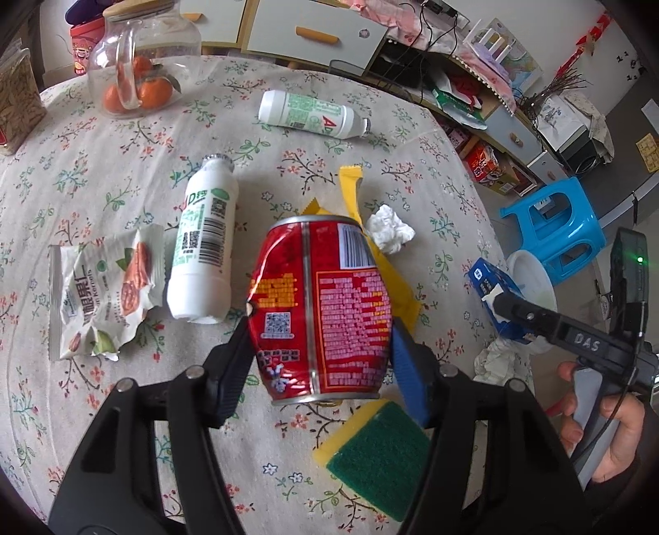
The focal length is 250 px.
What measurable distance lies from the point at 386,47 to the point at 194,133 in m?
0.710

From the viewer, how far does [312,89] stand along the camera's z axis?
28.6 centimetres

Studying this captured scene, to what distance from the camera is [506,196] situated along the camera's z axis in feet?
3.618

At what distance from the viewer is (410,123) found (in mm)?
333

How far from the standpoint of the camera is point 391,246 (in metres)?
0.197

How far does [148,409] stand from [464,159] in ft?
4.518

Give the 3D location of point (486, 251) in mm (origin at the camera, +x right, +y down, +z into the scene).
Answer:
(211, -10, 272)

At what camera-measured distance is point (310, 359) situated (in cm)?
9.2

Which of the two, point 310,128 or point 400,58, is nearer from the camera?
point 310,128

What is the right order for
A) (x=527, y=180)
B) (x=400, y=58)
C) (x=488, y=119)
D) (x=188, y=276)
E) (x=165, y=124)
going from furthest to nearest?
(x=527, y=180)
(x=488, y=119)
(x=400, y=58)
(x=165, y=124)
(x=188, y=276)

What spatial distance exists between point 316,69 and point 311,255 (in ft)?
2.545

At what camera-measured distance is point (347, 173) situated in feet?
0.688

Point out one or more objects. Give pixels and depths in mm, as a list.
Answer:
- red can [321, 313]: 99 mm
- sponge [379, 445]: 116 mm
- small paper wad [389, 233]: 196 mm
- yellow wrapper [396, 284]: 189 mm
- snack packet [103, 296]: 115 mm
- white drink bottle [202, 251]: 127 mm

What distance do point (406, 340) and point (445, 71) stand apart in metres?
1.100

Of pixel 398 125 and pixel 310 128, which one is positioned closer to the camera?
pixel 310 128

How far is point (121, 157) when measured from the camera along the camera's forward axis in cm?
15.9

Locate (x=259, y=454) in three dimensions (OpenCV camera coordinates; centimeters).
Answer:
(-3.7, 12.1, 11.9)

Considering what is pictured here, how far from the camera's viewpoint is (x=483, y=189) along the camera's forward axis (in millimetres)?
1005
